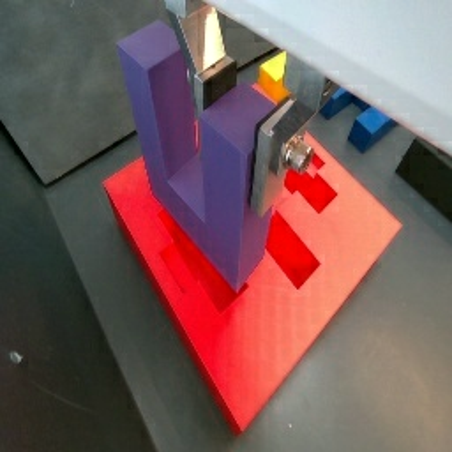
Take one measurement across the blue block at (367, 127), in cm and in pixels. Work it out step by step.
Physical size ≈ 4.1 cm
Edges: (357, 117), (378, 138)
Apparent size = √((378 − 357)² + (138 − 117)²) = 30 px
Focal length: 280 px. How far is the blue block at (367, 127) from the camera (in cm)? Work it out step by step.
Distance from the camera = focal length × physical size ÷ apparent size = 280 × 4.1 ÷ 30 = 38.3 cm
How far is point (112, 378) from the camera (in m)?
0.246
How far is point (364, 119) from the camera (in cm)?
40.1
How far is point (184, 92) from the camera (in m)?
0.180
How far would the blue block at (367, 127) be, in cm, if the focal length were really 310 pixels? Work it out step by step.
Distance from the camera = focal length × physical size ÷ apparent size = 310 × 4.1 ÷ 30 = 42.4 cm
